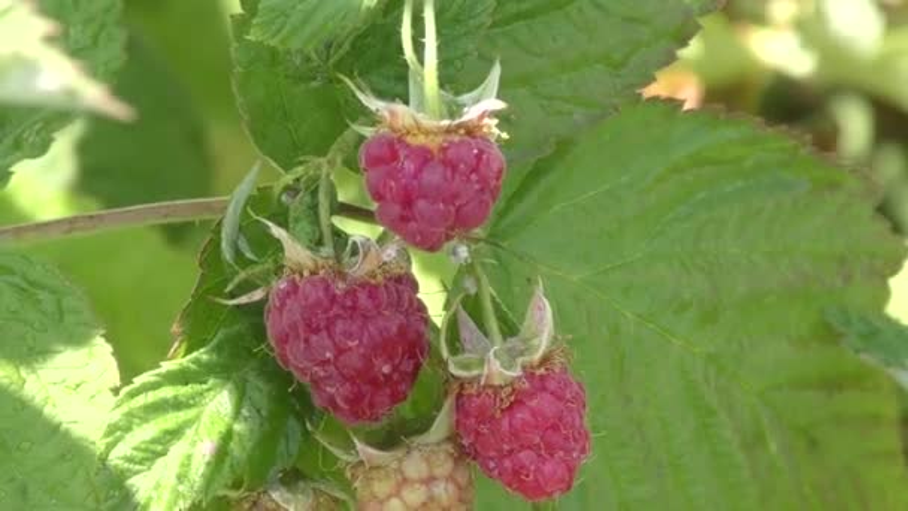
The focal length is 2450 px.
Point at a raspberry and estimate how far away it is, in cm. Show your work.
Position in the image: (350, 339)
Edge pixels: (269, 298), (417, 374)
Size in pixels = √((417 - 269)² + (374 - 298)²) = 166 px
True size ≈ 2.0 cm
Distance from the camera = focal length × true size / size in pixels = 2450 × 2.0 / 166 = 29.5 cm
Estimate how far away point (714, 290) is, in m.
0.358
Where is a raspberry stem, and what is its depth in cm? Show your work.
Position in the image: (326, 211)
Edge pixels: (323, 165), (333, 257)
Size in pixels = √((333 - 323)² + (257 - 165)²) = 93 px
True size ≈ 1.1 cm
Distance from the camera = focal length × true size / size in pixels = 2450 × 1.1 / 93 = 29.0 cm
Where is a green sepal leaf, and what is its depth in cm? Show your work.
Position in the image: (236, 214)
Edge pixels: (226, 260), (257, 162)
Size in pixels = √((257 - 226)² + (260 - 162)²) = 103 px
True size ≈ 1.3 cm
Distance from the camera = focal length × true size / size in pixels = 2450 × 1.3 / 103 = 30.9 cm
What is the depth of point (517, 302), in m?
0.340
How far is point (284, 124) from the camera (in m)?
0.326
